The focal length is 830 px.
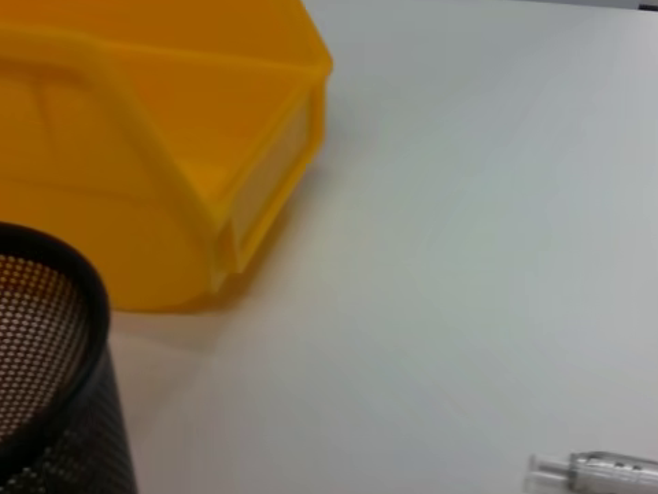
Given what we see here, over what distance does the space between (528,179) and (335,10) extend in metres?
0.26

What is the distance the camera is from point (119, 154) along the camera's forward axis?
0.884ft

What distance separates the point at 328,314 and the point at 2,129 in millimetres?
137

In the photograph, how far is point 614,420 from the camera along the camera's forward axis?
0.28 metres

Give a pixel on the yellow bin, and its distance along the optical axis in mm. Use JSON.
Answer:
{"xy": [88, 80], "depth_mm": 253}

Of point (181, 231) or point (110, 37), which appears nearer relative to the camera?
point (181, 231)

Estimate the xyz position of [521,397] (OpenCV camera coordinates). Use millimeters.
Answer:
(66, 52, 292)

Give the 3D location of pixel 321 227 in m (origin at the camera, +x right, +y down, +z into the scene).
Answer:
(-0.003, -0.009, 0.377)

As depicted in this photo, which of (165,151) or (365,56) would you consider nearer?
(165,151)

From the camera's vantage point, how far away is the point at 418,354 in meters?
0.31

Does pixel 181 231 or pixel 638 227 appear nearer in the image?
pixel 181 231

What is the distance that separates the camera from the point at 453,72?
0.51m

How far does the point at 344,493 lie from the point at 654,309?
149 mm

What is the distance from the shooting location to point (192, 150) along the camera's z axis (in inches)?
16.08

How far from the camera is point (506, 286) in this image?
342 mm

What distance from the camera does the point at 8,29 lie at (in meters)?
0.25

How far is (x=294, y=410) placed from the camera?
0.938 feet

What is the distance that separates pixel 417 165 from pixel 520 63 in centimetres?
14.4
